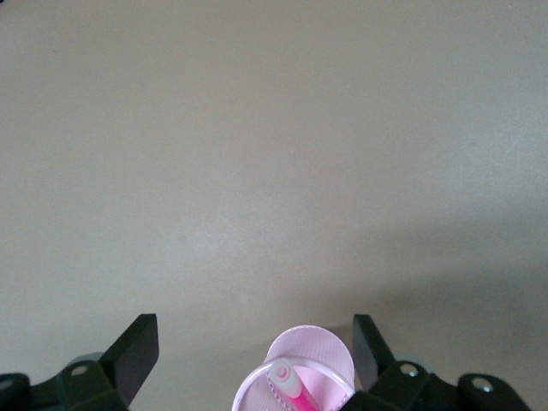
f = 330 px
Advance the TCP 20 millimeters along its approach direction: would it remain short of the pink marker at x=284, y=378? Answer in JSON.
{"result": true}
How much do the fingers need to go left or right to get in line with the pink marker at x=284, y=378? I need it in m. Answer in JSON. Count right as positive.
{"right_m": 0.015}
